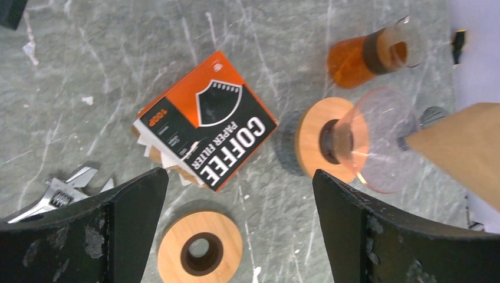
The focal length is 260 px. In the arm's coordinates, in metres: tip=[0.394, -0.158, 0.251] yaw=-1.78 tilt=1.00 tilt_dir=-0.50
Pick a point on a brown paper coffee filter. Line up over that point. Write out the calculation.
Brown paper coffee filter: pixel (459, 142)
Spot straight below the gripper: (185, 163)
Offset right in the image: about 0.207 m
Offset up in the image: about 0.023 m
Image right, in the arm's axes = (cos(yaw), sin(yaw)) = (cos(-1.78), sin(-1.78)) = (-0.208, -0.978)
Image up, in the arm's axes = (-sin(yaw), cos(yaw)) = (0.978, -0.208)
Move = offset right * image right + offset up * image up = 0.207 * (-0.208, -0.978) + 0.023 * (0.978, -0.208) = (-0.021, -0.207) m
Goal = tip + move = (0.394, -0.158) + (-0.021, -0.207) = (0.373, -0.365) m
Length of the move = sqrt((-0.021)^2 + (-0.207)^2) = 0.208 m
Lined up to begin with (within 0.02 m)? 0.208 >= 0.02, so no
